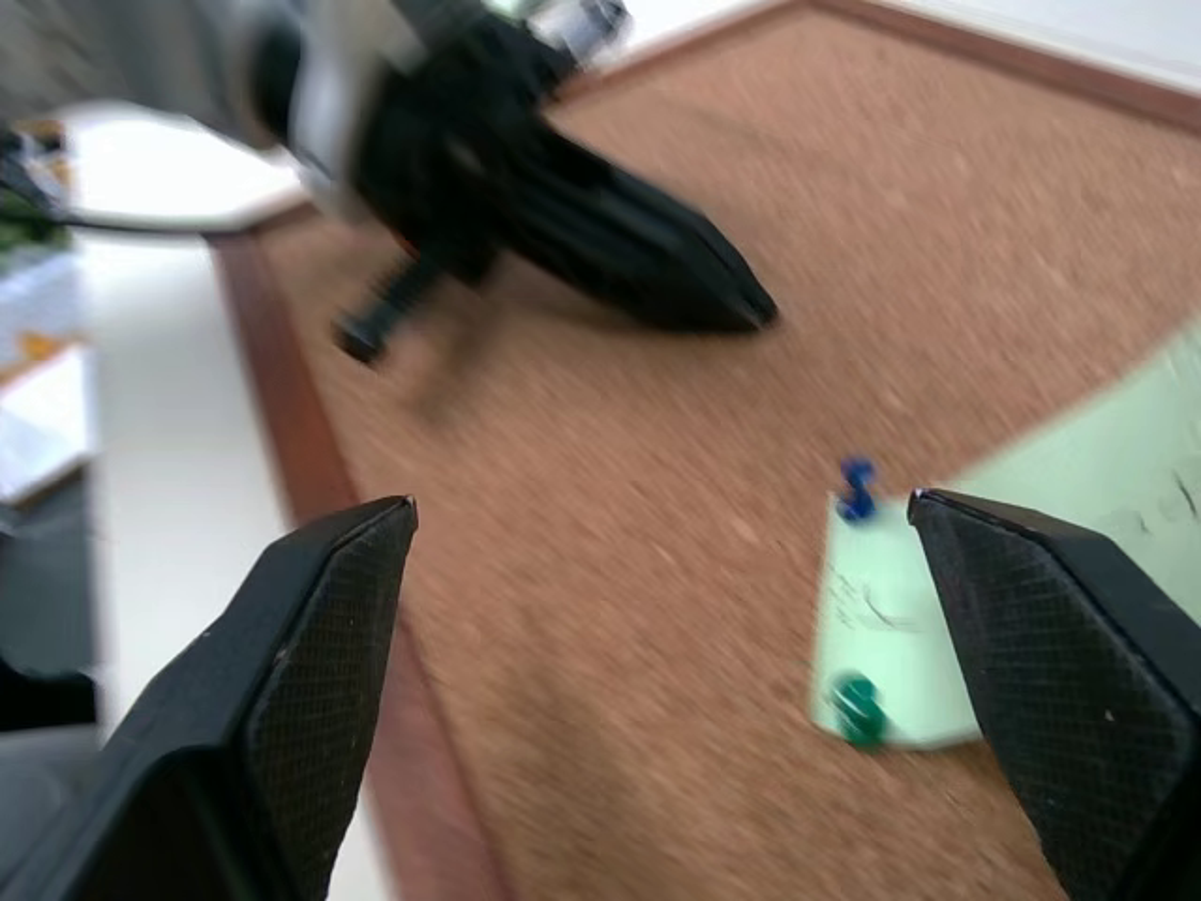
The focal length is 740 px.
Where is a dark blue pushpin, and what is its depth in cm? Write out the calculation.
Pixel: (856, 505)
Edges: (856, 458), (856, 520)
Span in the image = 520 − 458 = 62 px
True span ≈ 1.3 cm
Distance from the camera = focal length × true span ÷ span in the image = 740 × 1.3 ÷ 62 = 15.5 cm
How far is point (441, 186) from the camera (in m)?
0.181
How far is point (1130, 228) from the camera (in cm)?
19.4
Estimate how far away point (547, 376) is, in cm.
19.5
